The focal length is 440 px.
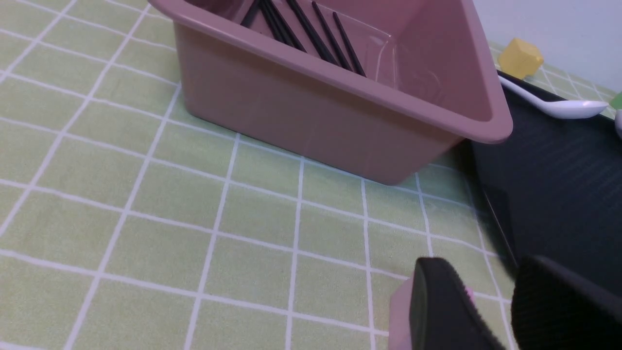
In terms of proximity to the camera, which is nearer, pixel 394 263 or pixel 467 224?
pixel 394 263

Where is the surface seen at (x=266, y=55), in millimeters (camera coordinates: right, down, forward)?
(-23, -63, 221)

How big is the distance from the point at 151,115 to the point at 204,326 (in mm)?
143

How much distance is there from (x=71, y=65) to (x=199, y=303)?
182mm

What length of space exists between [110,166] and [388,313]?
177mm

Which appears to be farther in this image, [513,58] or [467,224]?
[513,58]

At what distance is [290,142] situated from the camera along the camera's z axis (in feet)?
0.967

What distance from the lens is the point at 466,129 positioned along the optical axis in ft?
0.790

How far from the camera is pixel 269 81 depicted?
0.813ft

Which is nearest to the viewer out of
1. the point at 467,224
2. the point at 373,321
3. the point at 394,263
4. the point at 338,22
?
the point at 373,321

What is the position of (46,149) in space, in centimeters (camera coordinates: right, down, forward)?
(-14.3, -1.7, 23.7)

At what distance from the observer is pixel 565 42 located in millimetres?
596

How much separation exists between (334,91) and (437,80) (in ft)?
0.444

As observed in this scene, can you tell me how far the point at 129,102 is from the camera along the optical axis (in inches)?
11.09

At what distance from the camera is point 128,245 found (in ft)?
0.721

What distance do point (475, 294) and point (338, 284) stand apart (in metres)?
0.097

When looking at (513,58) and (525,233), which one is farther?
(513,58)

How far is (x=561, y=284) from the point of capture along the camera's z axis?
101mm

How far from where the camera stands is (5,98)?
0.817ft

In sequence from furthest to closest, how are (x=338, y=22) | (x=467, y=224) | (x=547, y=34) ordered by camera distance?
(x=547, y=34)
(x=338, y=22)
(x=467, y=224)

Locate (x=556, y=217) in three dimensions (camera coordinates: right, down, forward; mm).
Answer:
(199, 30, 361)

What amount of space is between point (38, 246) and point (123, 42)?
0.173 m

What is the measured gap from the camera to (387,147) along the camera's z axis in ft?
0.913
